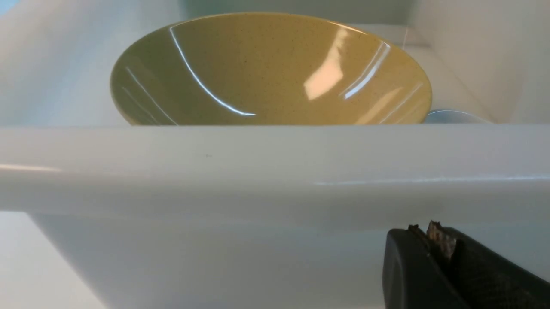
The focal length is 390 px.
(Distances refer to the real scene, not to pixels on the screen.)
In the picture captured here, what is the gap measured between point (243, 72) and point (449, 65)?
0.28 m

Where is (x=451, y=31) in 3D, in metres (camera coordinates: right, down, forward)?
(0.212, -0.155, 0.473)

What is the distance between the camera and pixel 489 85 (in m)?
0.41

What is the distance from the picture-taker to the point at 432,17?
1.690 feet

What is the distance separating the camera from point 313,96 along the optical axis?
359mm

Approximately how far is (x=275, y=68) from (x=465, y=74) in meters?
0.23

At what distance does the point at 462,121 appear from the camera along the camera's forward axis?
34.7 cm

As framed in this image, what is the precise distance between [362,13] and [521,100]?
0.28m

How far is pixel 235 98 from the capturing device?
356mm

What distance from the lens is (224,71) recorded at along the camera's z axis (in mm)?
353

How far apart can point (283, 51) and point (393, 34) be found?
0.26 m

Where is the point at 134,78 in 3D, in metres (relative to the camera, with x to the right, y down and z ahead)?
(-0.102, -0.058, 0.280)

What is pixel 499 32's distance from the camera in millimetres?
387

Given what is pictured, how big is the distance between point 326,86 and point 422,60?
215 mm

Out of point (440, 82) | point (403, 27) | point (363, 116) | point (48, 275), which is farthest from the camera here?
point (403, 27)

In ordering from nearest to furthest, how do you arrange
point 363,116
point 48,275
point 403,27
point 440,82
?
point 48,275 → point 363,116 → point 440,82 → point 403,27

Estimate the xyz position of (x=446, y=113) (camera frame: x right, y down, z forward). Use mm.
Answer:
(150, -41, 346)

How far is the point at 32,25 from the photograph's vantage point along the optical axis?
19.0 cm

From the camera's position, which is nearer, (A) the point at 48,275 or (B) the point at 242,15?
(A) the point at 48,275

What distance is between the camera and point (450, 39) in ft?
1.56

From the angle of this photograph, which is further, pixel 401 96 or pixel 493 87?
pixel 493 87

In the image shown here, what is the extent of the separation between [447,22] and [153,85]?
1.219 feet

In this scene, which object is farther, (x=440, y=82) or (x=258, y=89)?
(x=440, y=82)
